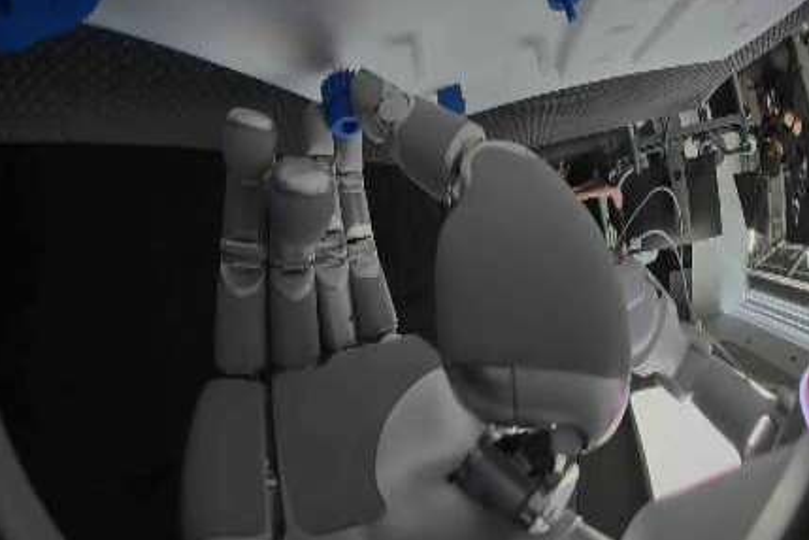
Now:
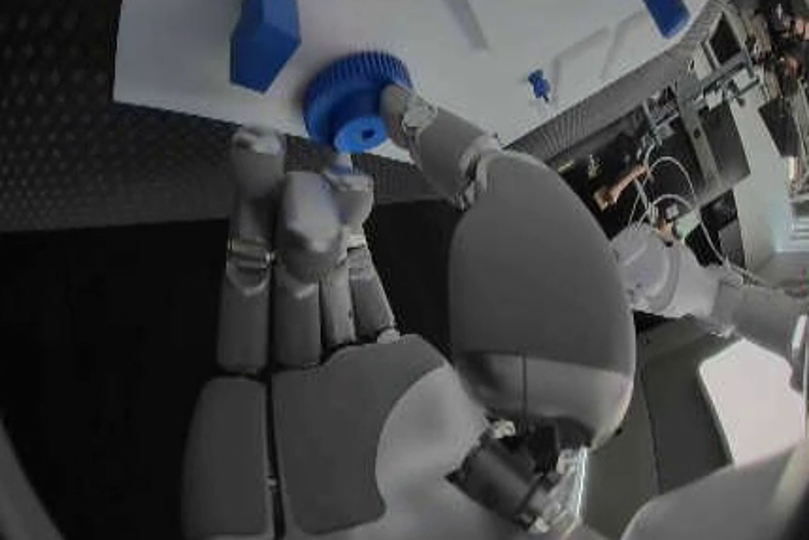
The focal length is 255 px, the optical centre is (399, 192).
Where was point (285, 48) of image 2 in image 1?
moved
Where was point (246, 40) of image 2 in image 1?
moved
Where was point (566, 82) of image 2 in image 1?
[598, 20]
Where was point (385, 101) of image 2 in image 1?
moved
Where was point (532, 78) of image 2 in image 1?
out of view
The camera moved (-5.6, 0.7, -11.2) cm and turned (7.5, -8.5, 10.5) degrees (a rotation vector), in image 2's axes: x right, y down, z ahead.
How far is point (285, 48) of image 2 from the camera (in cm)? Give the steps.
Match in image 1: it moved, so can't triangulate
Estimated depth: about 6.1 cm
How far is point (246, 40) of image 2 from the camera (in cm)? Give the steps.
Match in image 1: it moved, so can't triangulate
Estimated depth: about 5.7 cm
